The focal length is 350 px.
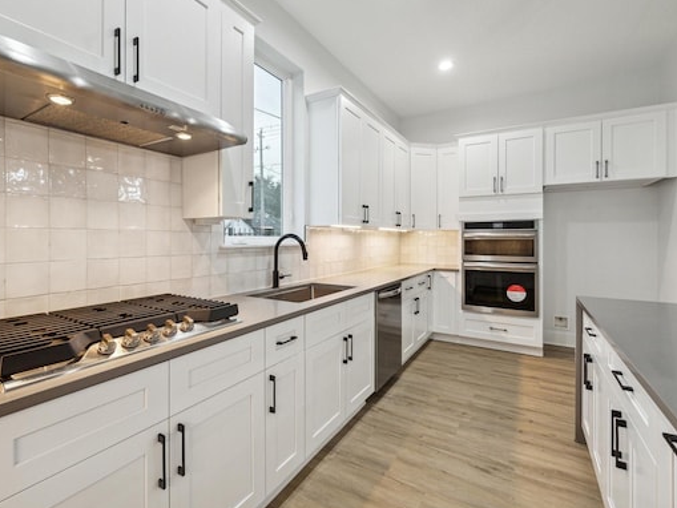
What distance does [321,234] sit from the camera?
322cm

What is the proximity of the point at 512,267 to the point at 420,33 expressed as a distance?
2.52 metres

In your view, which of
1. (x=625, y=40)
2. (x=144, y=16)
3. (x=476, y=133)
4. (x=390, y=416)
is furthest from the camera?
(x=476, y=133)

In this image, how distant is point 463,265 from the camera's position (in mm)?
4175

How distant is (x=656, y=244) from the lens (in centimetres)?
391

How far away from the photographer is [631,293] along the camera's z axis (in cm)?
404

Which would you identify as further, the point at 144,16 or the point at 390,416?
the point at 390,416

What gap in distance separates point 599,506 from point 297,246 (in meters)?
2.30

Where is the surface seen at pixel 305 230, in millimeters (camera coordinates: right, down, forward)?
(-293, -199, 2965)

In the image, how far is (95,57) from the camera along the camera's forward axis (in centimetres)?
121

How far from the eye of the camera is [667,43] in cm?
339

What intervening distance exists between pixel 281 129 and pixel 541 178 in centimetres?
284

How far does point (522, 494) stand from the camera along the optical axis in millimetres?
1829

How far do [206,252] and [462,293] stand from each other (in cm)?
315

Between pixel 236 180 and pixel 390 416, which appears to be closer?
pixel 236 180

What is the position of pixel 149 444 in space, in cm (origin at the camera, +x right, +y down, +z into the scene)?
(-59, 59, 106)

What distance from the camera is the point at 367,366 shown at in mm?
2607

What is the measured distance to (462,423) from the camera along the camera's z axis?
2.48 metres

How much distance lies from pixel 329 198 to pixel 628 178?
117 inches

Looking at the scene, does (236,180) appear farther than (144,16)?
Yes

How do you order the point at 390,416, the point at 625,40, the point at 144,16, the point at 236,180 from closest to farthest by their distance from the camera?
the point at 144,16
the point at 236,180
the point at 390,416
the point at 625,40

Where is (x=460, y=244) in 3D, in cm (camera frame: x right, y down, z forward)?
(142, -12, 419)

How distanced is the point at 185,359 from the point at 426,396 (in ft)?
7.37
